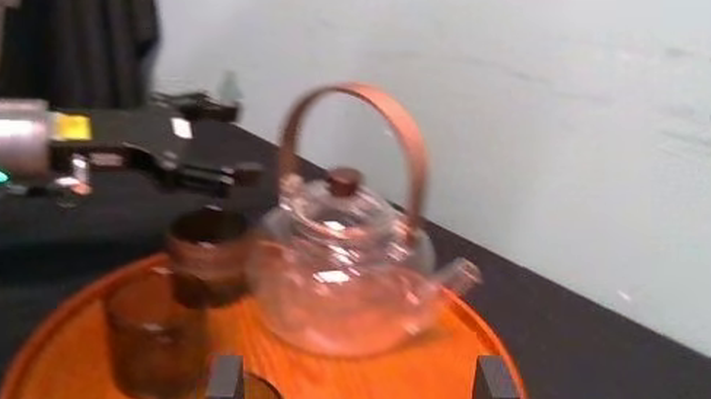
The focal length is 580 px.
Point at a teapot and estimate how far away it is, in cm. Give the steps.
Pixel: (344, 280)
Endpoints: (291, 108), (392, 347)
Size in pixels = sqrt((392 - 291)^2 + (347 - 108)^2) = 259 px
Real size ≈ 18.8 cm
Depth = focal length * real size / size in pixels = 580 * 18.8 / 259 = 42.1 cm
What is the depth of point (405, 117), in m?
0.371
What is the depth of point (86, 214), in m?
0.598
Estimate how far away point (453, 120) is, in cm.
59.8
